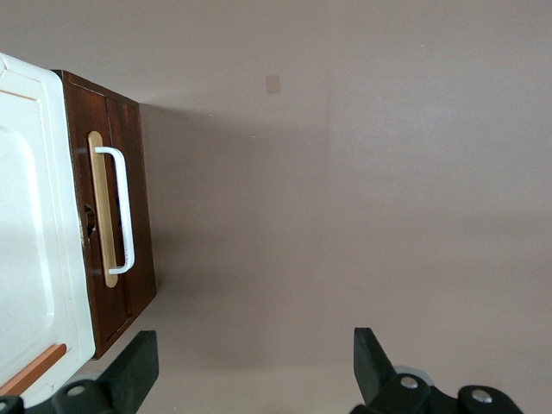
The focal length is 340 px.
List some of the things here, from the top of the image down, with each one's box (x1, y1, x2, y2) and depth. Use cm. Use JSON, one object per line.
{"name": "white plastic tray", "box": [0, 53, 94, 406], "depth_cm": 32.8}
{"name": "dark brown wooden cabinet", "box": [56, 71, 156, 358], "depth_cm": 41.8}
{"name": "brown wooden stick", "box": [0, 343, 67, 395], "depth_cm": 30.4}

